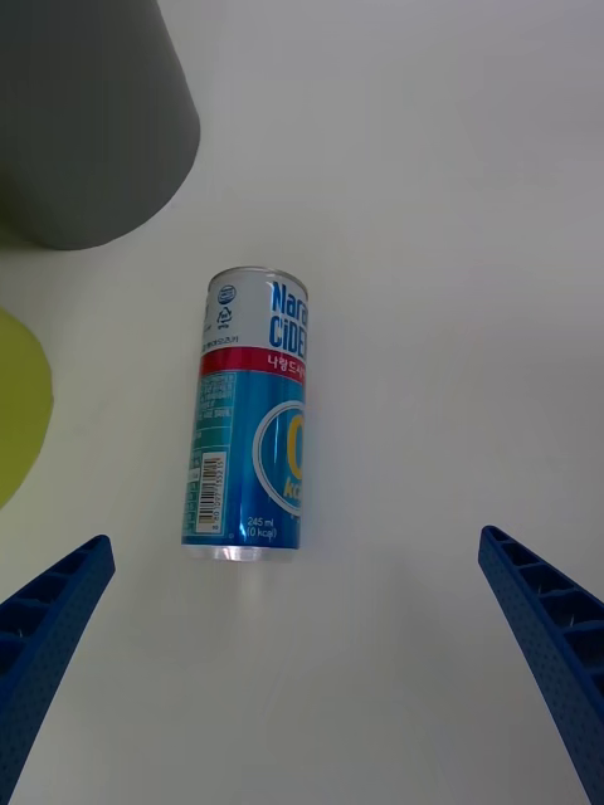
Q1. I'm about to grab the can near (251, 410). How wide is it? Use m. Round it.
A1. 0.05

Q2. How long do you think the can near (251, 410) is? Use m. Round it.
A2. 0.13

Q3. what is distance of the can near (251, 410) to the camera
Use m. Round it.
A3. 0.21

